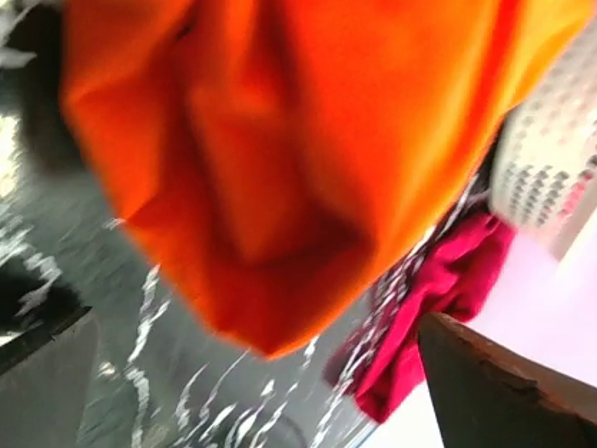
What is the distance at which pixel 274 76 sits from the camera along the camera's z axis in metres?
0.101

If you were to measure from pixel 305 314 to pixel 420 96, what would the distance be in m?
0.049

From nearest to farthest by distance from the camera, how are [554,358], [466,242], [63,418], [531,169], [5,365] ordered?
[5,365] < [63,418] < [531,169] < [466,242] < [554,358]

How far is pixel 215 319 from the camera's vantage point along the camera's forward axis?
124 mm

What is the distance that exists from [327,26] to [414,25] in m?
0.017

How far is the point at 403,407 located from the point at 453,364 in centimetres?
82.1

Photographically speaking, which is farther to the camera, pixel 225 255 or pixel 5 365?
pixel 225 255

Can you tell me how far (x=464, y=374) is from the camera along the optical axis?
11.5cm

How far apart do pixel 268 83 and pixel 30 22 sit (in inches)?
1.66

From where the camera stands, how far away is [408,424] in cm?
88.9

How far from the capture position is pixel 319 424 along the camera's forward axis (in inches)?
19.59

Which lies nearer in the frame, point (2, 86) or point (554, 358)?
point (2, 86)

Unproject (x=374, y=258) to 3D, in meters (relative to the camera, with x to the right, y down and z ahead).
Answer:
(0.014, 0.007, 0.107)

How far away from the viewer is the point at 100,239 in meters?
0.137

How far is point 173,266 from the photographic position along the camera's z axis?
0.122m

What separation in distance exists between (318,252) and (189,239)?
0.028 meters

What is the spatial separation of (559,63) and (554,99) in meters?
0.022

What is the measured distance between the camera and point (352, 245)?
0.110 metres

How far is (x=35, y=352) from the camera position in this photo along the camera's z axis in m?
0.103

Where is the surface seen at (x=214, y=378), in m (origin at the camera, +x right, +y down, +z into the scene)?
(-0.038, 0.069, 0.245)

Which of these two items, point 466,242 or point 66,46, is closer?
point 66,46

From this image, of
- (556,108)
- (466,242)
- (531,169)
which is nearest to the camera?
(556,108)

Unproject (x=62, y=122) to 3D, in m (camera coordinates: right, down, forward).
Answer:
(-0.047, -0.020, 0.110)
